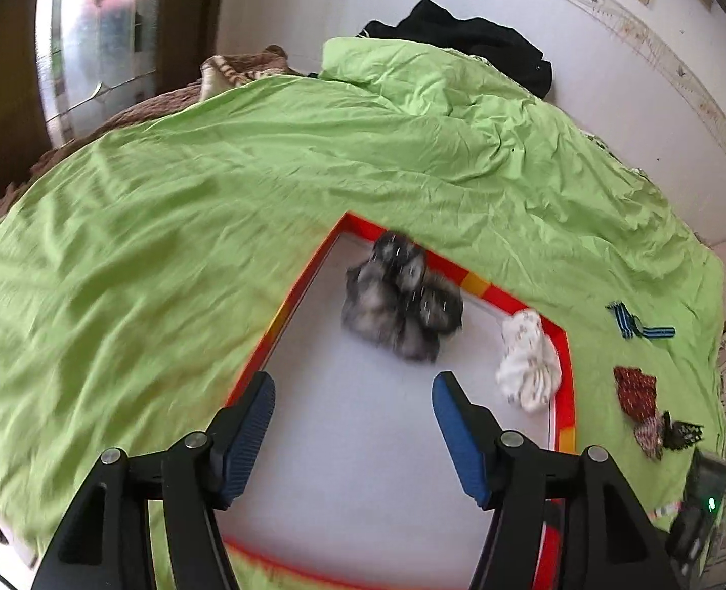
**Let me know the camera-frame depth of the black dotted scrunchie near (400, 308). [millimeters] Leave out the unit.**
206

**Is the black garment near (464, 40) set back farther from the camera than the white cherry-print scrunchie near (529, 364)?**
yes

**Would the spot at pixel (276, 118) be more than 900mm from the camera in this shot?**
no

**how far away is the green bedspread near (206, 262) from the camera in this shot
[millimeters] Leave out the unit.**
221

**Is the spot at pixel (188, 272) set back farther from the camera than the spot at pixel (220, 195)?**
no

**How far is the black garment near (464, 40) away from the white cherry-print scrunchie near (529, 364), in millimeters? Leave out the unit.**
598

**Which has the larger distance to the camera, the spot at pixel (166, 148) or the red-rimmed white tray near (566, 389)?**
spot at pixel (166, 148)

